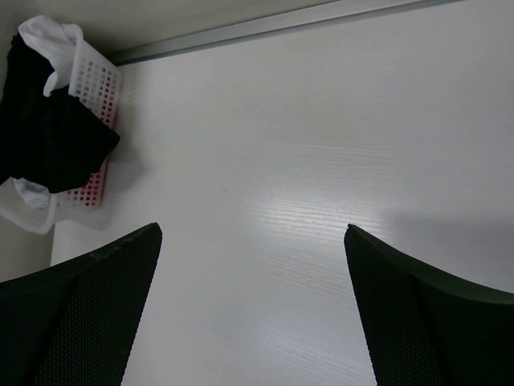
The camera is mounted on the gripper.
**Relative to the gripper, is the metal strip on the left?
A. Yes B. No**
A.

**What distance along the pointing axis separates the jaws from the metal strip?
A. 16 in B. 8 in**
A.

